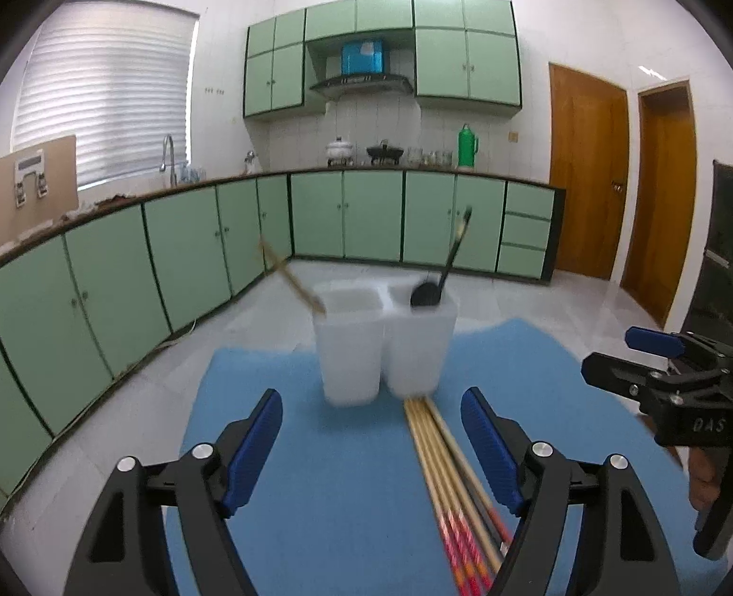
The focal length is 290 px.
1. What's the camera's distance to the black spoon at [431, 287]? In cm, please. Just the number.
32.4
2. How far apart are the spot at [336, 322] and the blue mat at [324, 489] in real space, point to point? In cm, please. Just the number.
15.7
3. what is distance between the black spoon at [431, 287] and the white two-compartment holder at [383, 344]
In cm, please. Just the number.
8.7
4. What's the distance from my viewpoint to the white two-compartment holder at [383, 344]? In cm, please. Just the number.
29.4
